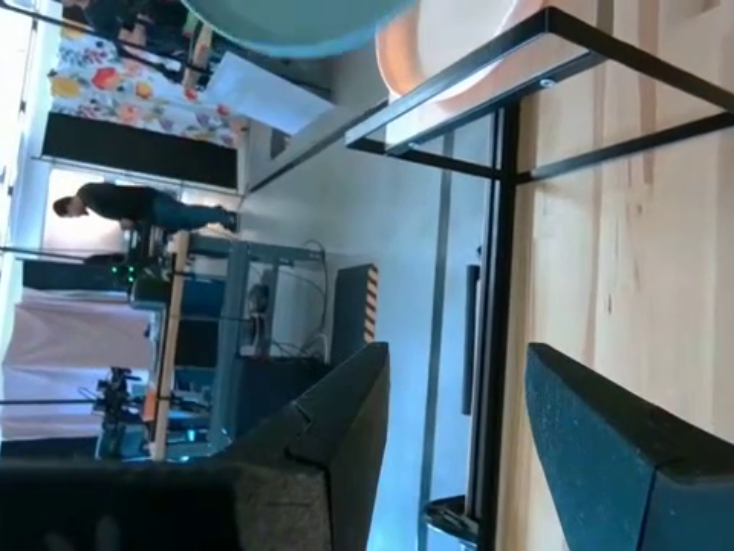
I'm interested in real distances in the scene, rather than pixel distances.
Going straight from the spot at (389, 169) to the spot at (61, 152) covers 141 inches.
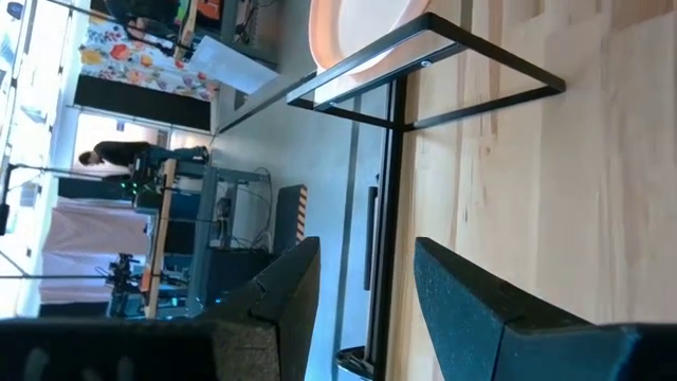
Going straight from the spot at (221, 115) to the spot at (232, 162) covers 47 inches.
